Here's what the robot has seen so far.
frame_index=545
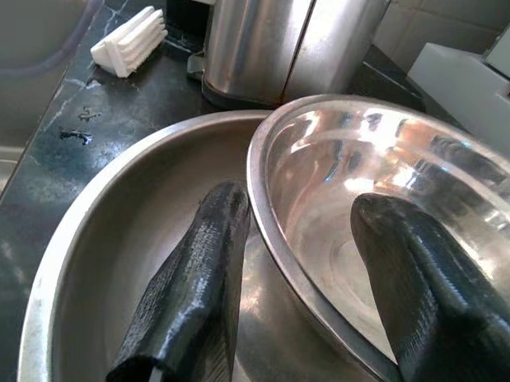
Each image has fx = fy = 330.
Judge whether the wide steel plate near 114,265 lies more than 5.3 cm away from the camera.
Yes.

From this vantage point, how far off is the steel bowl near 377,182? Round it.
About 17 cm.

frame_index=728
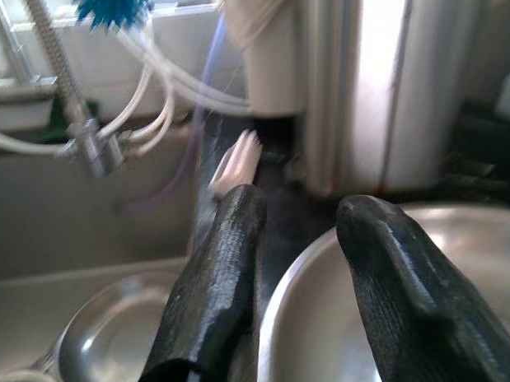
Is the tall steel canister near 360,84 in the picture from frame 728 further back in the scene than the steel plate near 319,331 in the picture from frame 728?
Yes.

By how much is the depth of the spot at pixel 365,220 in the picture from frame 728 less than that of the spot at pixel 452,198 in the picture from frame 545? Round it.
8 cm.

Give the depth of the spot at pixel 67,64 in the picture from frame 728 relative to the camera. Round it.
About 28 cm.

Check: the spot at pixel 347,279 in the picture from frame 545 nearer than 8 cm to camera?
No.

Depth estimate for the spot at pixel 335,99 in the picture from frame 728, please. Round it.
About 22 cm.

